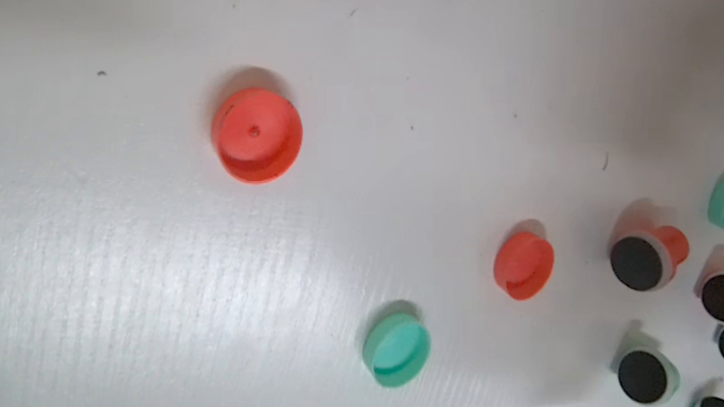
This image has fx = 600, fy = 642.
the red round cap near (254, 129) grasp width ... 1.0 inches
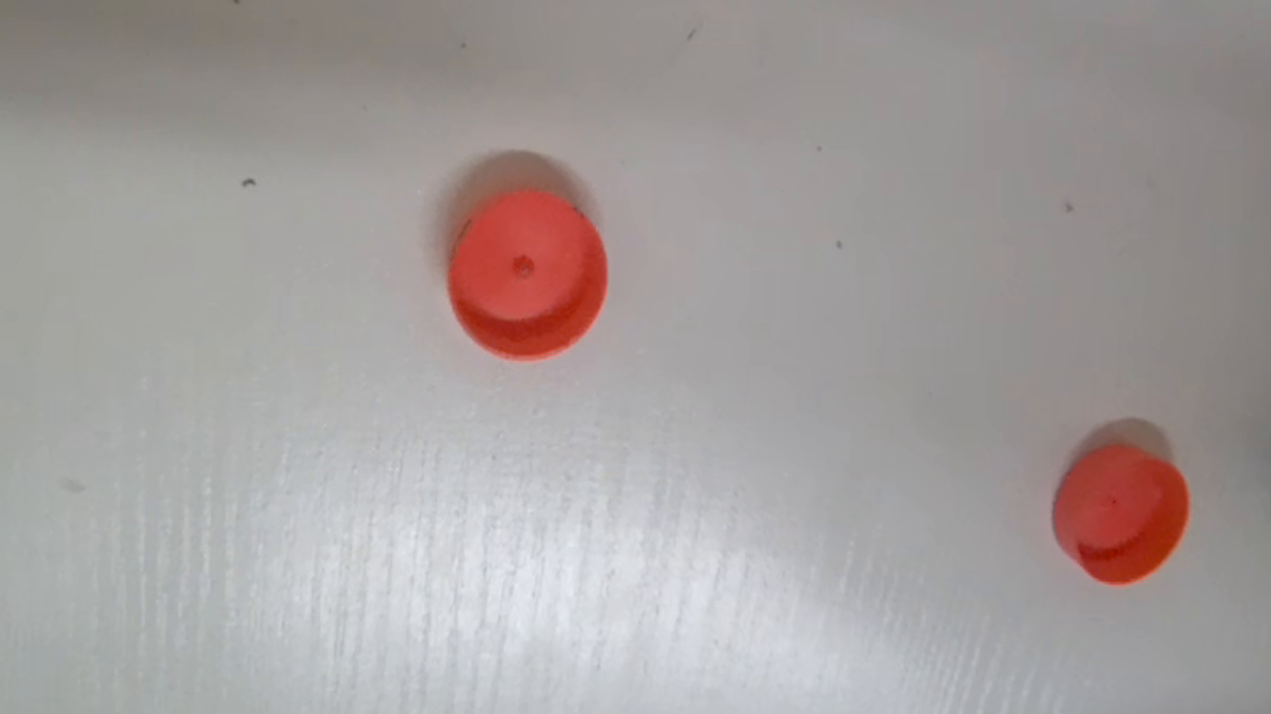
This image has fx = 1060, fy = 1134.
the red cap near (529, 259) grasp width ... 1.0 inches
